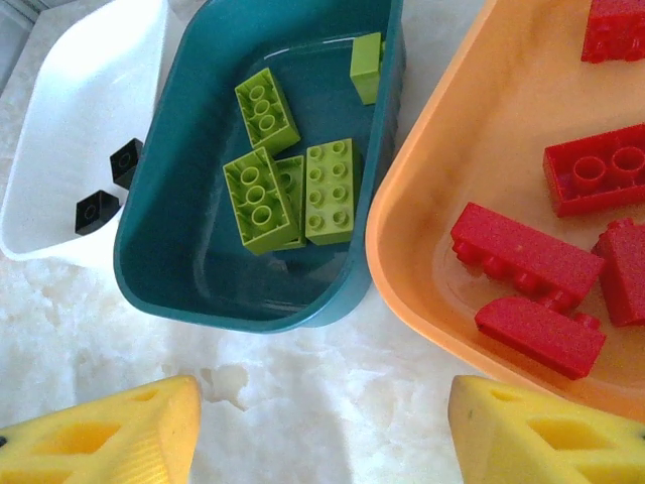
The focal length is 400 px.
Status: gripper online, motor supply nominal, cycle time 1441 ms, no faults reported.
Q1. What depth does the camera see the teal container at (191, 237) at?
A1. 29.4 cm.

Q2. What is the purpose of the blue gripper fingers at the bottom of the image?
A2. The gripper fingers at the bottom are yellow rather than blue, and they are presumably intended for grasping objects.

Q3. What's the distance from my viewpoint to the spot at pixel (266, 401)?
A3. 24.7 cm.

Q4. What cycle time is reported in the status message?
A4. 1441 ms

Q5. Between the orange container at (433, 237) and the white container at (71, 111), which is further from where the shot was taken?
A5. The white container.

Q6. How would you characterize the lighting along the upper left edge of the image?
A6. The upper left area is brightly lit, with the pale surfaces there appearing washed out.

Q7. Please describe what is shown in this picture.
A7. The picture shows toy building bricks sorted by color into white, teal and orange containers on a pale mottled surface, with two yellow gripper fingers visible at the bottom.

